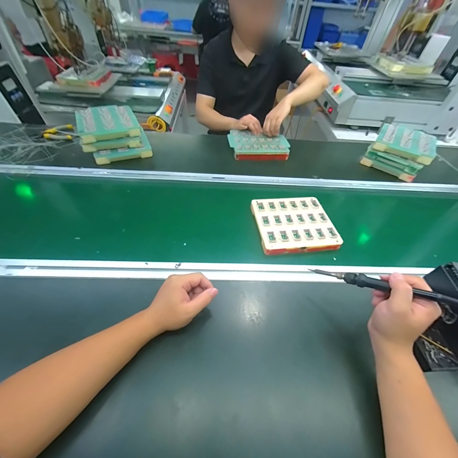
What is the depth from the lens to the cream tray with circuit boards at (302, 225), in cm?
59.6
